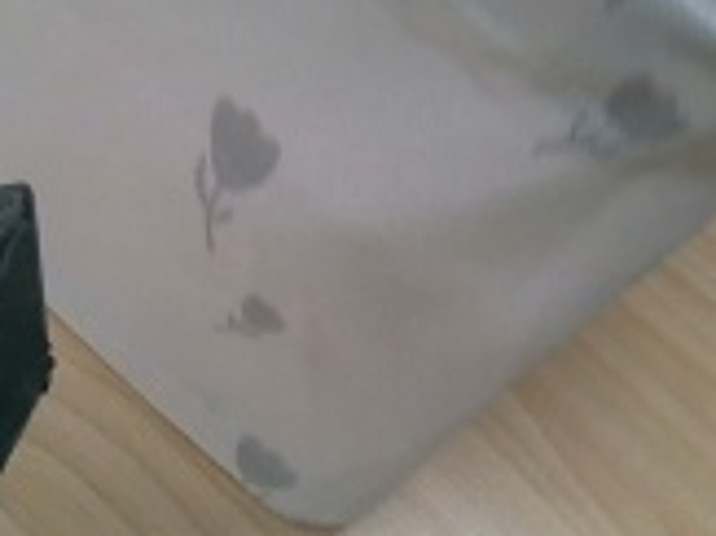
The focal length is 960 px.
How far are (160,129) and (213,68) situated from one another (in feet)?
0.09

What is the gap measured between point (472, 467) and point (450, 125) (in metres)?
0.17

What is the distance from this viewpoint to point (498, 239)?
0.556 feet

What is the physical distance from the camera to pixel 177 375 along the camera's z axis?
0.25 meters

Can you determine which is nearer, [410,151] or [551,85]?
[551,85]

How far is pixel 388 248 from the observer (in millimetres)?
183

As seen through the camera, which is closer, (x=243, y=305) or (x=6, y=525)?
(x=243, y=305)

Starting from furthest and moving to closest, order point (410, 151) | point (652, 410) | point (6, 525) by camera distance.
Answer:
point (652, 410) → point (6, 525) → point (410, 151)

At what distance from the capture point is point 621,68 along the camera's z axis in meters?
0.14

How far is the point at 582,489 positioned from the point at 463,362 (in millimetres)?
135

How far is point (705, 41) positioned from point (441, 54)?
0.134ft

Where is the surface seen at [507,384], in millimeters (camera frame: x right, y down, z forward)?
(30, 23, 200)

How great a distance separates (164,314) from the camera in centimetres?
24.1

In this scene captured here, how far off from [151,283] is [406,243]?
3.25 inches

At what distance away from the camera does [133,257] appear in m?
0.23

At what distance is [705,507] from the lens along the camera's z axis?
0.33 metres

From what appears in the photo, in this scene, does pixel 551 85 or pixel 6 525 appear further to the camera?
pixel 6 525

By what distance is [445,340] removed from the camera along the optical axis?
194 millimetres

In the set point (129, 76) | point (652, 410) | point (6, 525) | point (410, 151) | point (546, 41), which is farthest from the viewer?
point (652, 410)

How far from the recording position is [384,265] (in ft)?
0.61

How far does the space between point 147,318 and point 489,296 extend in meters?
0.10

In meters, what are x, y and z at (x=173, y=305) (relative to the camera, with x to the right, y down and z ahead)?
(-0.046, 0.009, 0.237)

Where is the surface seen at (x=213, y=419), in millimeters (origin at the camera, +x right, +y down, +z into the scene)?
(-39, 40, 259)
